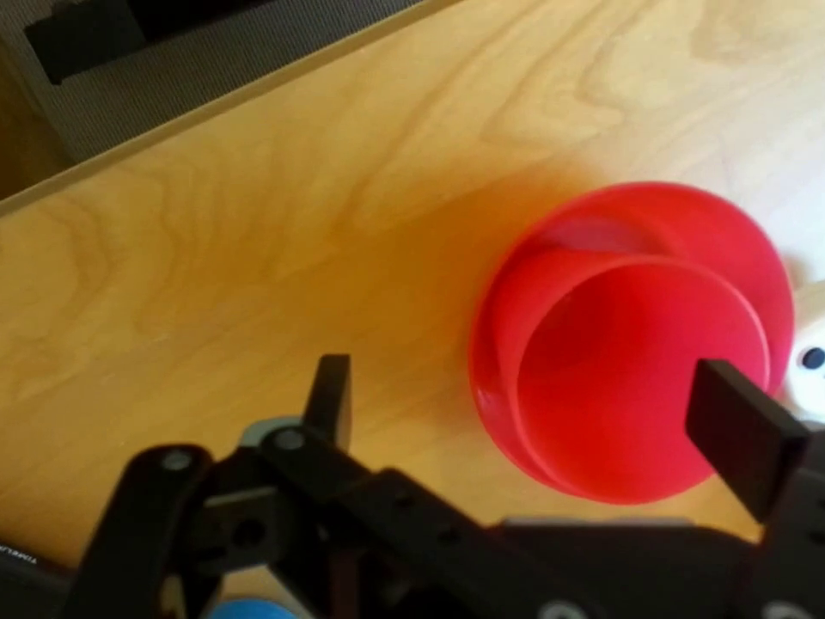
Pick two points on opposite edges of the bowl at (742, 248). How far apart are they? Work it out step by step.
Real span ≈ 11.4 cm
Edge pixels: (521, 469), (738, 208)
Span in pixels = √((738 - 521)² + (469 - 208)²) = 339 px
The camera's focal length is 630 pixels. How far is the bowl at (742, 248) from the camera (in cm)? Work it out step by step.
Distance = focal length · real span / span in pixels = 630 · 11.4 / 339 = 21.2 cm
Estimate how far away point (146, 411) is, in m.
0.267
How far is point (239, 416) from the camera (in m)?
0.270
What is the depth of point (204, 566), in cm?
10.7
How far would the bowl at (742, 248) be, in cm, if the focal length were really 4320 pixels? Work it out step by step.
Distance = focal length · real span / span in pixels = 4320 · 11.4 / 339 = 145.3 cm
